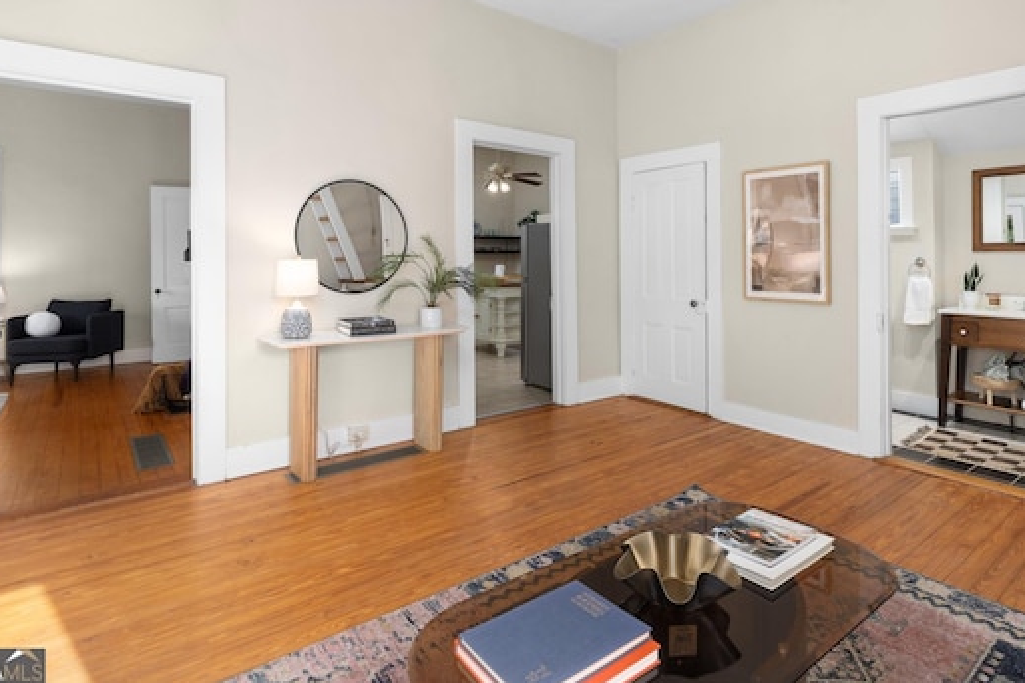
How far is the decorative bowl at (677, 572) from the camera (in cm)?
165.2
